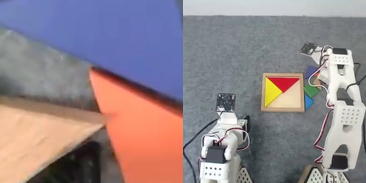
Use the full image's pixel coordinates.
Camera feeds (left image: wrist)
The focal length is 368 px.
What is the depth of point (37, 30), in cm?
9.3
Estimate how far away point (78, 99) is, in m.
0.112
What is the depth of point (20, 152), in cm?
10.8
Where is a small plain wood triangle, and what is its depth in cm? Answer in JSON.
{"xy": [27, 136], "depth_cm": 10.6}
